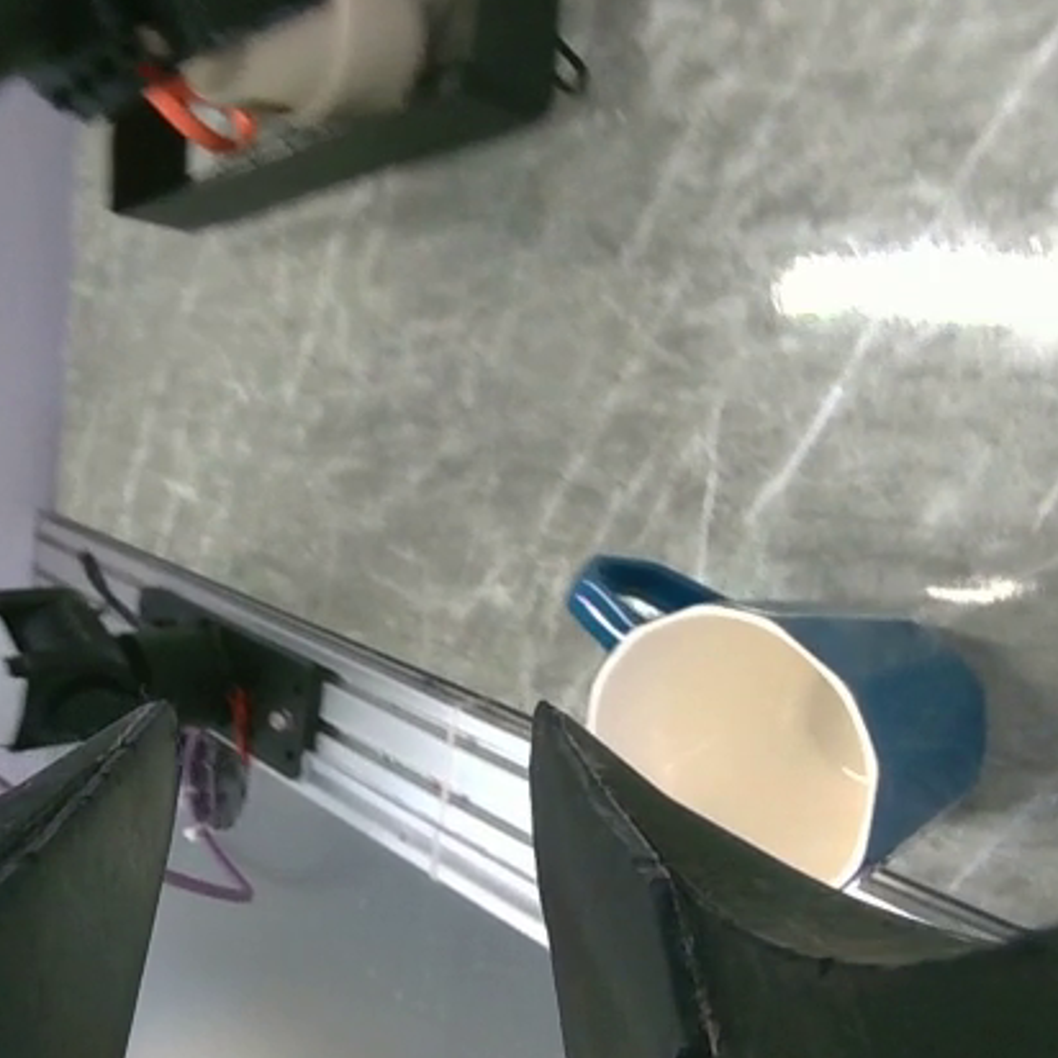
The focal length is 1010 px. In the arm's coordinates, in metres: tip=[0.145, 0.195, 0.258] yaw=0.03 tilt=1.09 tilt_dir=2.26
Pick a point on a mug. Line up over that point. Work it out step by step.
Mug: at (817, 733)
Spot straight below the gripper: (834, 641)
Gap right in the image ≈ -0.052 m
Gap up in the image ≈ -0.046 m
Image right, in the arm's axes = (cos(yaw), sin(yaw)) = (cos(0.03), sin(0.03)) = (1.000, 0.030)
Image up, in the arm's axes = (-sin(yaw), cos(yaw)) = (-0.030, 1.000)
Move = gap right · image right + gap up · image up = -0.052 · (1.000, 0.030) + (-0.046) · (-0.030, 1.000) = (-0.051, -0.048) m
Goal = tip + move = (0.145, 0.195) + (-0.051, -0.048) = (0.094, 0.147) m
Length of the move = √((-0.051)² + (-0.048)²) = 0.070 m
Lined up before the move (within 0.02 m)? 0.070 ≥ 0.02, so no
